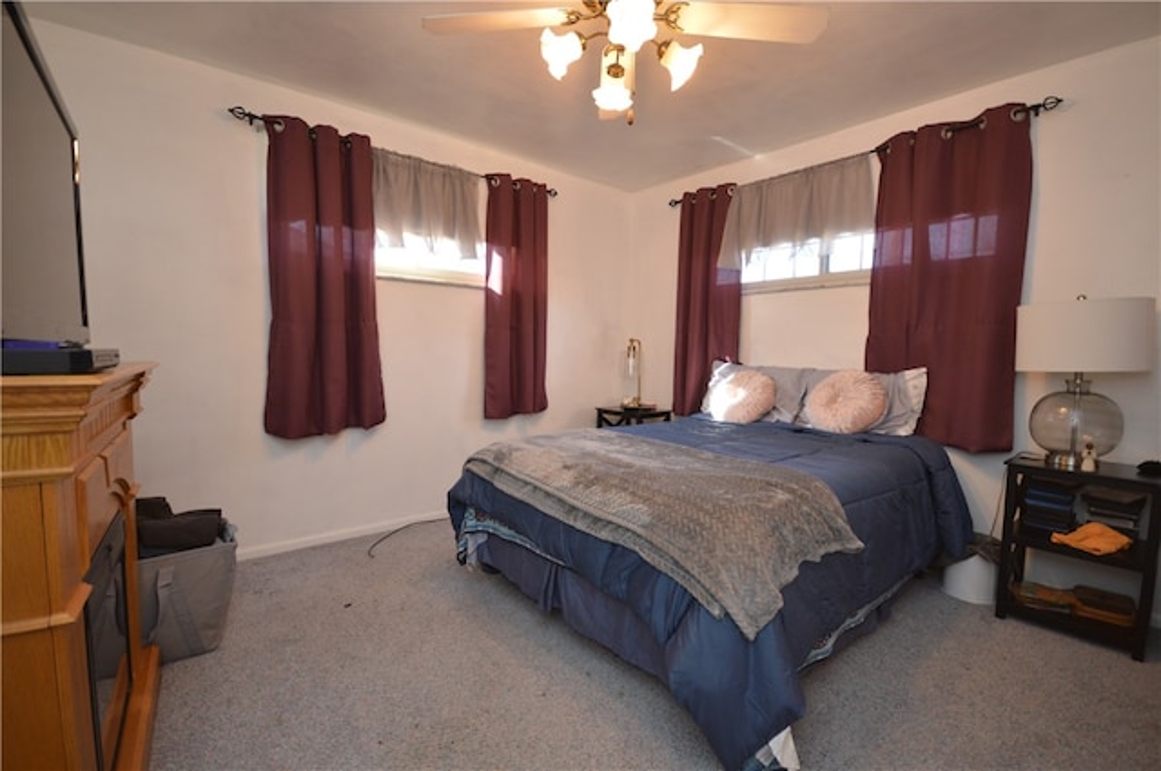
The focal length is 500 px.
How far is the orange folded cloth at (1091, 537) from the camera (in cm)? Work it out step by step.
Opposite edges: (1054, 532), (1121, 551)
True span ≈ 27.2 cm
Span in pixels = √((1121 − 1054)² + (551 − 532)²) = 70 px
Distance from the camera = focal length × true span ÷ span in pixels = 500 × 27.2 ÷ 70 = 194.3 cm
